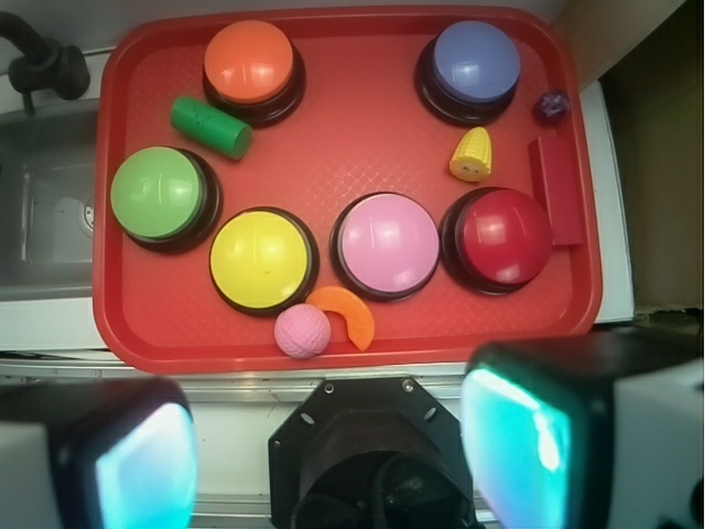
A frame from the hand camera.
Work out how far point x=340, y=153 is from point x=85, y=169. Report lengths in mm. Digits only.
226
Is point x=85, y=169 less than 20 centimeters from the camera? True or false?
false
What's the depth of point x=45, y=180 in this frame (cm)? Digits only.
31
